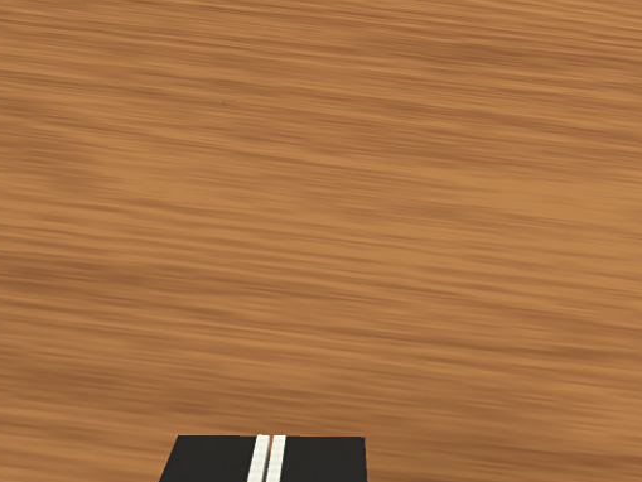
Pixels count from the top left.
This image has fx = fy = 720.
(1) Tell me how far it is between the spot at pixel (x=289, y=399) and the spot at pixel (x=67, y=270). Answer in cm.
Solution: 5.5
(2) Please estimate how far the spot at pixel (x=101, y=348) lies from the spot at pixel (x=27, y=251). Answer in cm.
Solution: 3.0
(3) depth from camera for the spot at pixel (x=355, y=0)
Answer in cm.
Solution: 21.6
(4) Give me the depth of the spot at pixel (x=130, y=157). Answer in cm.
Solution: 17.3
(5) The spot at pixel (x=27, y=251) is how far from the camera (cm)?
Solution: 15.5
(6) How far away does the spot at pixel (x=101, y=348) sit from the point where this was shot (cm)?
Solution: 14.2
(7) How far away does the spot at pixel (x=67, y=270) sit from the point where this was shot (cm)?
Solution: 15.3
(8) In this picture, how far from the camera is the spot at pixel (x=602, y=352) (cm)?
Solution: 14.8
